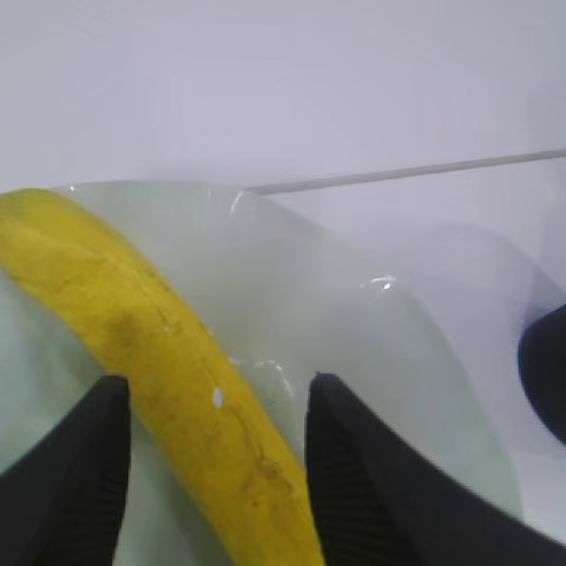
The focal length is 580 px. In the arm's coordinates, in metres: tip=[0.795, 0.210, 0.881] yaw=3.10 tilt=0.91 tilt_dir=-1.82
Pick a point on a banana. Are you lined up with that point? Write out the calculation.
Banana: at (150, 341)
Going straight down, the gripper lands at: (138, 492)
Offset right in the image ≈ -0.006 m (as if seen from straight overhead; perspective puts the point's pixel right of the landing spot)
Offset up in the image ≈ 0.042 m
Image right, in the arm's axes = (cos(yaw), sin(yaw)) = (cos(3.10), sin(3.10)) = (-0.999, 0.042)
Image up, in the arm's axes = (-sin(yaw), cos(yaw)) = (-0.042, -0.999)
Move = offset right × image right + offset up × image up = -0.006 × (-0.999, 0.042) + 0.042 × (-0.042, -0.999) = (0.004, -0.042) m
Goal = tip + move = (0.795, 0.210) + (0.004, -0.042) = (0.799, 0.168) m
Distance to move = √(0.004² + (-0.042)²) = 0.042 m
Lined up (within 0.02 m)? 0.042 ≥ 0.02, so no
